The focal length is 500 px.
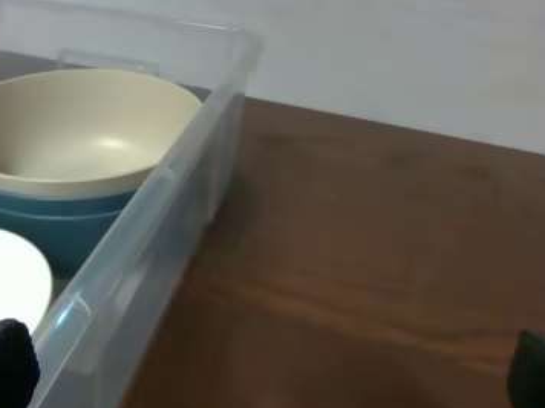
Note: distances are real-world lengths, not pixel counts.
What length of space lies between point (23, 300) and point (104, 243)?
10.9 cm

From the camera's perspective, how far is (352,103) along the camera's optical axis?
606 millimetres

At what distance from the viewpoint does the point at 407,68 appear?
566 mm

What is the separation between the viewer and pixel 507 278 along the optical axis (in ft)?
1.28

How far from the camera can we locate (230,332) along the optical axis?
320 millimetres

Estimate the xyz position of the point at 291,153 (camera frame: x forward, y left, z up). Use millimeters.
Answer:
(527, -20, 54)

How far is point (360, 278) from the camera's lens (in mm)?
374

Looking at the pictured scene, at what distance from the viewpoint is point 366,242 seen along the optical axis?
41.3 cm

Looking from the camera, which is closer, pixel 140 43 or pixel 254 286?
pixel 254 286

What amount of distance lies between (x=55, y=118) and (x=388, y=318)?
29.5 cm

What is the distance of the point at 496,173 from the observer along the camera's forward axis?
0.53 meters

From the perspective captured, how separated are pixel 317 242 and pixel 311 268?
33 mm

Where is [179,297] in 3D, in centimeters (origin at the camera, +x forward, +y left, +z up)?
(34.2, 6.4, -6.4)

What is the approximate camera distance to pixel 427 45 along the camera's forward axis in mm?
547

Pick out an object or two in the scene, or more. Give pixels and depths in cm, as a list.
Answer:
- cream bowl [72,135]: 40.0 cm

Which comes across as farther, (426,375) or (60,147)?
(60,147)

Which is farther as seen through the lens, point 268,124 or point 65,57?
point 268,124

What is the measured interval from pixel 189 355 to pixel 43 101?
0.23 metres
